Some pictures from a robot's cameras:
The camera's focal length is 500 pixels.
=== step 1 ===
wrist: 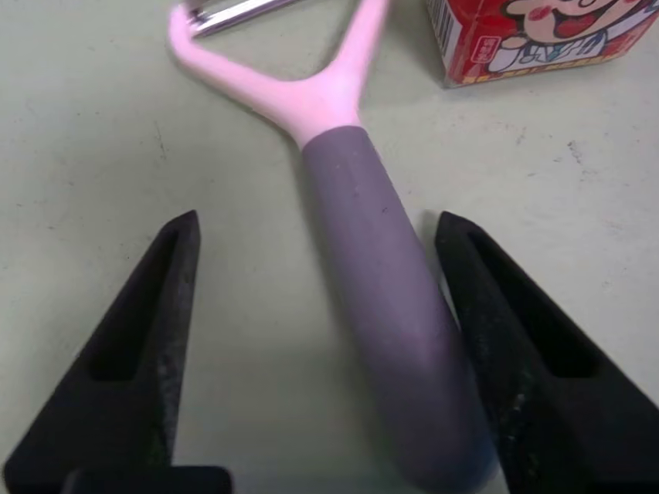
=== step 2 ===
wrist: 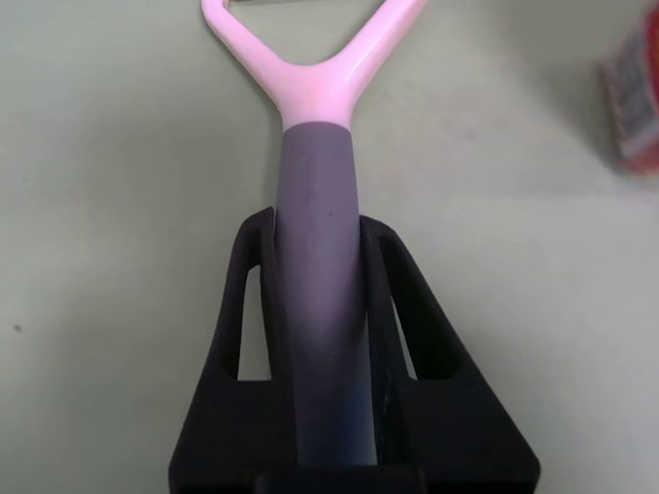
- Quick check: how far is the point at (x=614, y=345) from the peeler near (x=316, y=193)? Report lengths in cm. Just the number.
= 8.0
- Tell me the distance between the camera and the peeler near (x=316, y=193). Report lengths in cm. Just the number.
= 11.0
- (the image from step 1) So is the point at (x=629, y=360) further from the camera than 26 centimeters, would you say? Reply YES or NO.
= NO
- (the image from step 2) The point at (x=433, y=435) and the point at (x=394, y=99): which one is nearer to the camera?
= point at (x=433, y=435)
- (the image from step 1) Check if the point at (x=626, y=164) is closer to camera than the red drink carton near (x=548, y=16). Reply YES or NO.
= NO
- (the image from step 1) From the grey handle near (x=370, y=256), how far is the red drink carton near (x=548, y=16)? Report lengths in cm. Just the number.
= 6.5
